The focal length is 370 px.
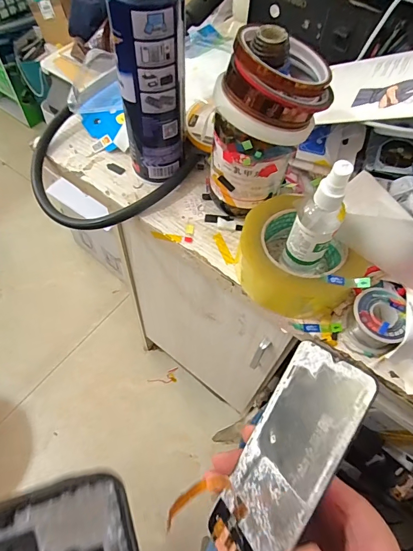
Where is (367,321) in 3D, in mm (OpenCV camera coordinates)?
(143, 41, 333)

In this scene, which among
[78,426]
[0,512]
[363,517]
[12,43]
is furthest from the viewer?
[12,43]

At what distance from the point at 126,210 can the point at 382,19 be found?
352 mm

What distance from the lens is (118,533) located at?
0.400 feet

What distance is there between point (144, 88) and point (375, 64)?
27.5 cm

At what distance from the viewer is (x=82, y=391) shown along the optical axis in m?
1.025

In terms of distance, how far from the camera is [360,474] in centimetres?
73.5

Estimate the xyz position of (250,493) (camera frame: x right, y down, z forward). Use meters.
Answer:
(0.030, 0.149, 0.256)

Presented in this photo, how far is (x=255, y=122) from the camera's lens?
0.319 meters

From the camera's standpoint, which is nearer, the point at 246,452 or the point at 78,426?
the point at 246,452

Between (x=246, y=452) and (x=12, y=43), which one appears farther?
(x=12, y=43)

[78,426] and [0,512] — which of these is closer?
[0,512]

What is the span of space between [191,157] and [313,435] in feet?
1.125

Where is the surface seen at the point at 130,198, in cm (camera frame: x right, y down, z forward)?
(-8.9, -8.9, 43.7)

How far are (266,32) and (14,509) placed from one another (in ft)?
1.107

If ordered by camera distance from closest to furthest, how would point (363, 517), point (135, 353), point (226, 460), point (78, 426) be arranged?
point (363, 517)
point (226, 460)
point (78, 426)
point (135, 353)

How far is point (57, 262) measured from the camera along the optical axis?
4.176ft

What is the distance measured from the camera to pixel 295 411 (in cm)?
25.4

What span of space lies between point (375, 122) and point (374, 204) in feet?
0.269

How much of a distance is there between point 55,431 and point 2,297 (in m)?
0.465

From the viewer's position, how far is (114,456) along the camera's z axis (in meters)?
0.928

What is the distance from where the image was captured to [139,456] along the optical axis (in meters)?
0.929

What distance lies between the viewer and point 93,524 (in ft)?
0.393
